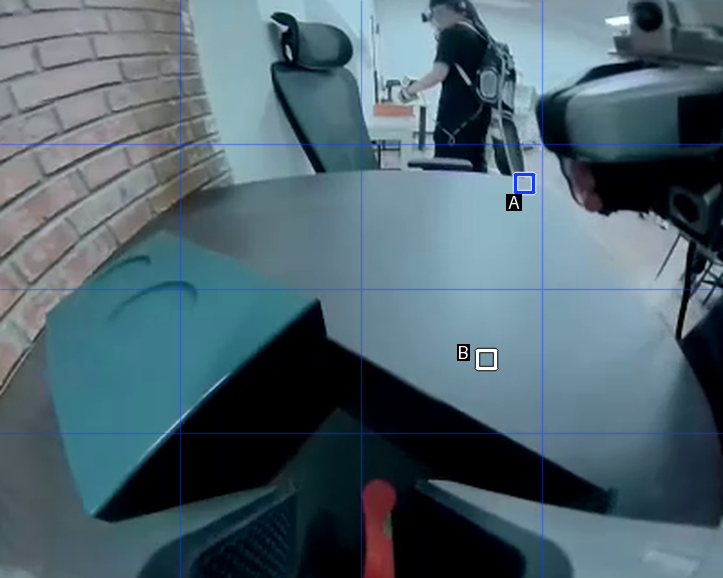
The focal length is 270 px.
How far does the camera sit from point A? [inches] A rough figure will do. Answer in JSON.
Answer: {"estimate_in": 20}
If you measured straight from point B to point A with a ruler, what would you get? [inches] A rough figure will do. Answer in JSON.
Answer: {"estimate_in": 19}
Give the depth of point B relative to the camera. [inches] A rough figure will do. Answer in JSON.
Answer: {"estimate_in": 7}
